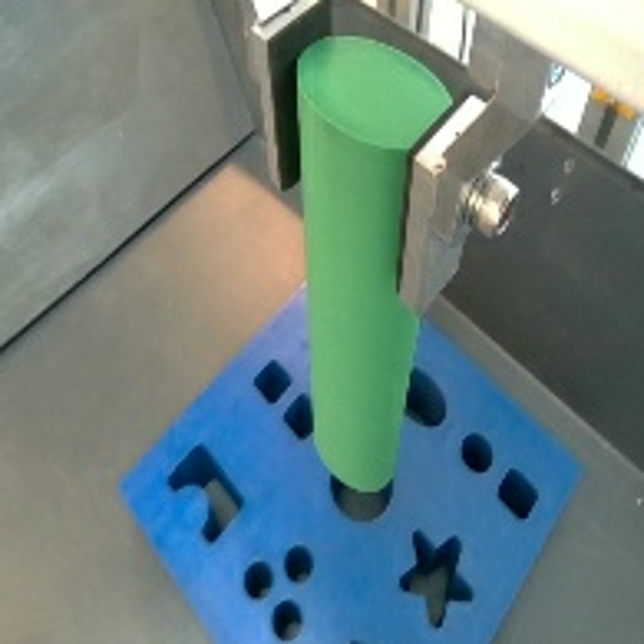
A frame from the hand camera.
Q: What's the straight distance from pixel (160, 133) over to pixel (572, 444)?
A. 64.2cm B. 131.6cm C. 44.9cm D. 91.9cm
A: C
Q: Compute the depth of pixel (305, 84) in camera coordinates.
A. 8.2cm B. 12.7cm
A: B
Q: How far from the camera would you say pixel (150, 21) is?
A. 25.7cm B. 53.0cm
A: B
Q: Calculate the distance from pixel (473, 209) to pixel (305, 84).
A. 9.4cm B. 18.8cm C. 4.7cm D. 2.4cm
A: C
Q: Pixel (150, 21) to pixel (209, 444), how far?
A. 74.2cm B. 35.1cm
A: B
